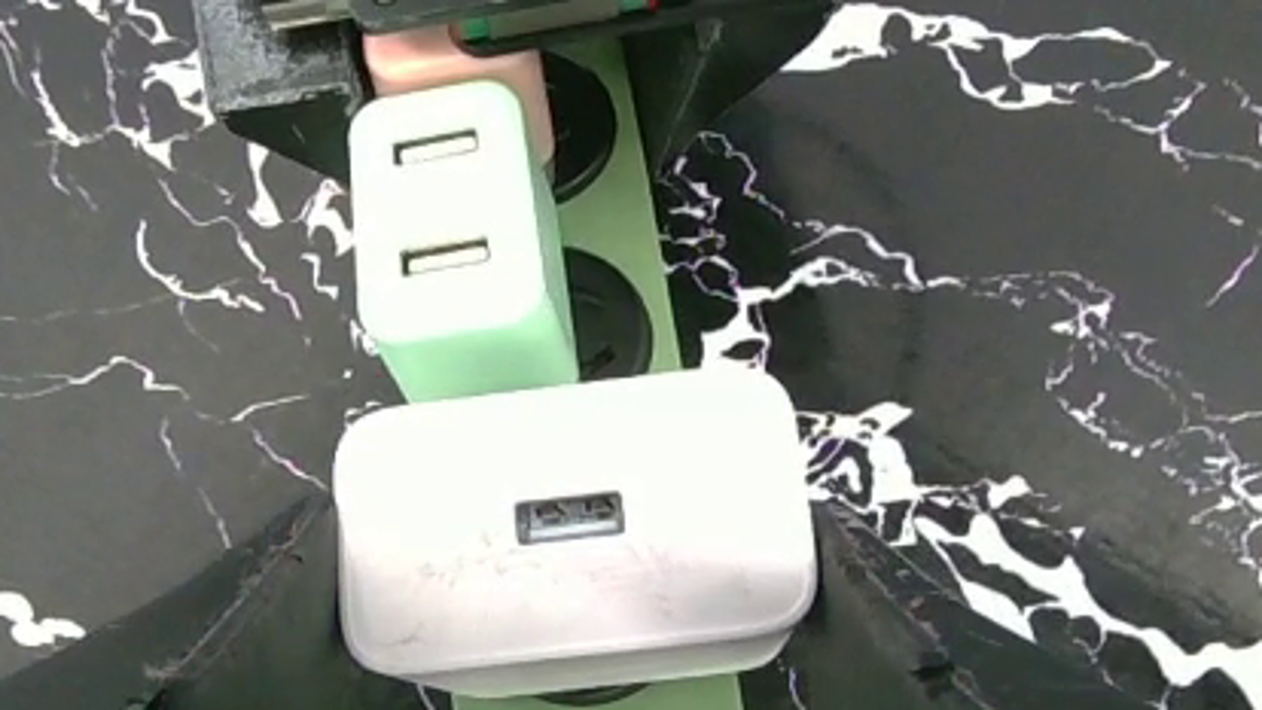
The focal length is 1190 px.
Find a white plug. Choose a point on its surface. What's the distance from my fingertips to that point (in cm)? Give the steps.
Where the fingertips would meet: at (583, 543), depth ≈ 14.9 cm
White plug: at (598, 531), depth ≈ 13.0 cm
Forward = object depth - fingertip depth = 13.0 - 14.9 = -1.9 cm
Right of the fingertips ≈ 0.2 cm
Down from the fingertips ≈ -0.4 cm
Total distance = sqrt(forward^2 + right^2 + down^2) = sqrt((-1.9)^2 + 0.2^2 + (-0.4)^2) = 2.0 cm
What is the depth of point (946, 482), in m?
0.223
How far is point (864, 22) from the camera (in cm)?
25.9
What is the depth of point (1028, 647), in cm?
9.9
